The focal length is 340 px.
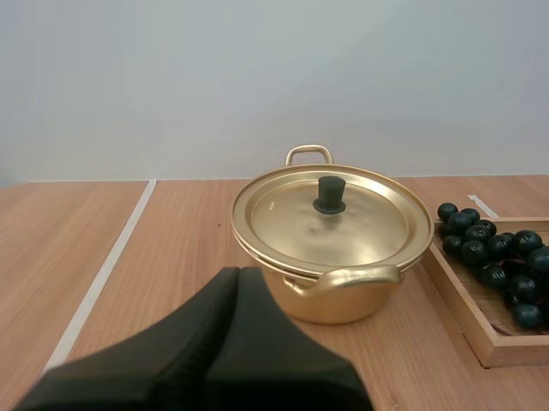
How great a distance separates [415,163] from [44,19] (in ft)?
1.69

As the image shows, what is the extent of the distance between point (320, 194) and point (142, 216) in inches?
9.54

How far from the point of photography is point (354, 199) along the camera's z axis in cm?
30.3

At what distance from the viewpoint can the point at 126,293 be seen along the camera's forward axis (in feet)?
0.99

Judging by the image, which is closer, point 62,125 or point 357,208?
point 357,208

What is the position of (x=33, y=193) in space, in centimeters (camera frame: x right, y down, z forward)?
(-34.2, -1.6, 45.6)

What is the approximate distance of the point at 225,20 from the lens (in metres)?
0.39

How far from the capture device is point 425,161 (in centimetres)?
50.3

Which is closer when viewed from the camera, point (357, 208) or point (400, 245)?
point (400, 245)

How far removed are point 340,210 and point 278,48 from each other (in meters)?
0.24

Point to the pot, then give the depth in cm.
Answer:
(343, 303), 24.8 cm

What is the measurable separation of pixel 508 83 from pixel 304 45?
28.5cm

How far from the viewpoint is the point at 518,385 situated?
0.23m

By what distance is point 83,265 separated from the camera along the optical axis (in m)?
0.33

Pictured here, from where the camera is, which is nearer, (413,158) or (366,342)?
(366,342)

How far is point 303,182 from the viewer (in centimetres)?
34.7

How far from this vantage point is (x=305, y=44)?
1.336 feet

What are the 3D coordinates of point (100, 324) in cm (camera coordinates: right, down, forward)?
(-14.7, 9.8, 27.1)
